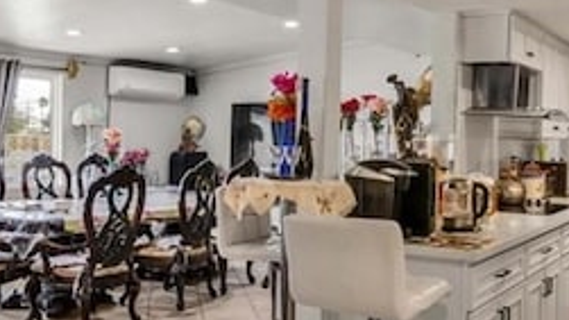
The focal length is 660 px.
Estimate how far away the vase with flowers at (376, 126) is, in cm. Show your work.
Edges: (376, 95), (377, 158)
Actual size ≈ 32.3 cm
Size in the image = sqrt((377 - 376)^2 + (158 - 95)^2) = 63 px
Distance = focal length * actual size / size in the image = 660 * 32.3 / 63 = 338.4 cm
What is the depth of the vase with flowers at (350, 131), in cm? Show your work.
Edges: (350, 97), (350, 165)
Actual size ≈ 35.1 cm
Size in the image = 165 - 97 = 68 px
Distance = focal length * actual size / size in the image = 660 * 35.1 / 68 = 340.7 cm
